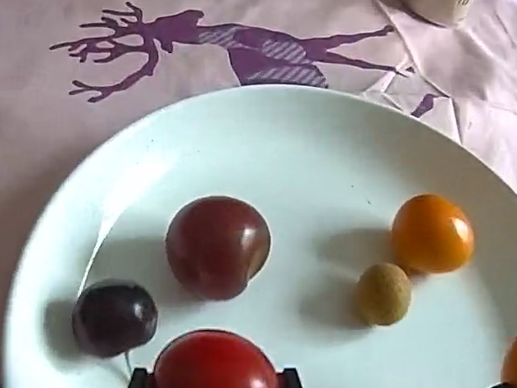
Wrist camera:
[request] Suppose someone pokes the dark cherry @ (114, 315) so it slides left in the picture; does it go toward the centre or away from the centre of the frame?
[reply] Away from the centre.
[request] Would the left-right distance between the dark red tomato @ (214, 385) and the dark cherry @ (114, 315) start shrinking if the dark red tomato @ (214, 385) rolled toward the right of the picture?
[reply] No.
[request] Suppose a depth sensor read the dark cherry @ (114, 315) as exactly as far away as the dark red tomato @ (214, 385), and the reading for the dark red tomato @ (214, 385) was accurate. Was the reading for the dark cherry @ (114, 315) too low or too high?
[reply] Too low.
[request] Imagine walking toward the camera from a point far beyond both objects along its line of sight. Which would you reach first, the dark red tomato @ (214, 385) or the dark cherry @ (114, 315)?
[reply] The dark cherry.
